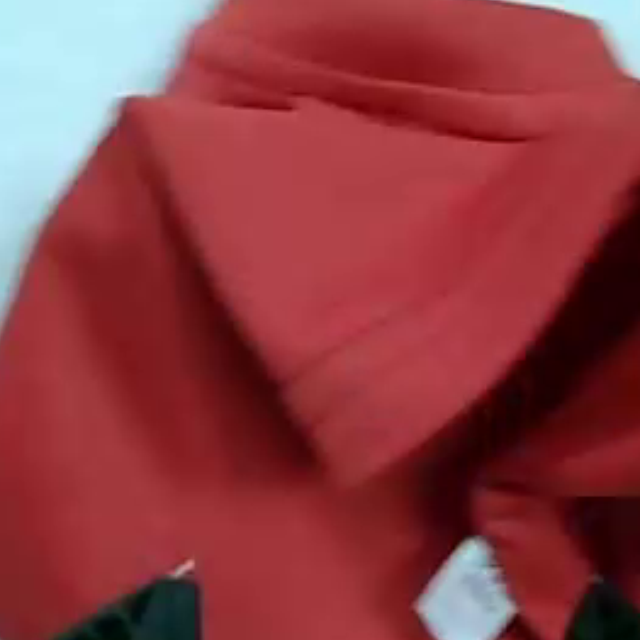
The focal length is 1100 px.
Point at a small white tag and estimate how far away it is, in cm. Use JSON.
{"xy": [466, 609], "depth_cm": 21.5}
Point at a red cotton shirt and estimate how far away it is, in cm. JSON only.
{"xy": [395, 288], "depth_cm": 20.2}
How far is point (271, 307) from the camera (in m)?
0.202
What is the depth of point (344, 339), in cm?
20.0
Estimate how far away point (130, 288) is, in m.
0.215
